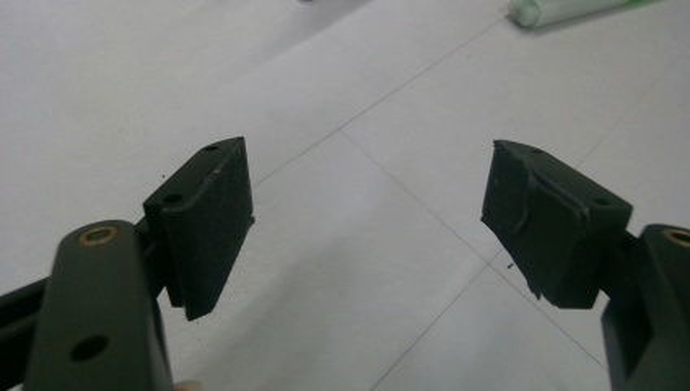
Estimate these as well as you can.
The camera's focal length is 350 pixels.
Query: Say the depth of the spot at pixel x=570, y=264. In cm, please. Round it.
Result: 8 centimeters
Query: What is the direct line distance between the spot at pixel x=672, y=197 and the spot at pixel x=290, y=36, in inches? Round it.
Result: 8 inches
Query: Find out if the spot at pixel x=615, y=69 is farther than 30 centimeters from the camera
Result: No
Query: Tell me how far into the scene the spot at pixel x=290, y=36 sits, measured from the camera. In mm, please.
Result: 210 millimeters
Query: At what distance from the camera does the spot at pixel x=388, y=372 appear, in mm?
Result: 123 millimeters
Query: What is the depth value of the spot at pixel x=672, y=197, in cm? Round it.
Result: 16 centimeters
